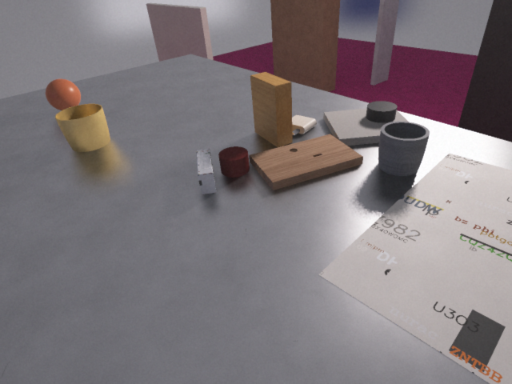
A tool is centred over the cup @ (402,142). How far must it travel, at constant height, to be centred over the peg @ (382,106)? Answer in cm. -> 13.9
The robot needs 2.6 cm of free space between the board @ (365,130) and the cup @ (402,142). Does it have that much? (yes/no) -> yes
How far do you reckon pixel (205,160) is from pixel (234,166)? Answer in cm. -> 4.0
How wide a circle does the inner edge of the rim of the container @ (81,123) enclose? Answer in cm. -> 7.0
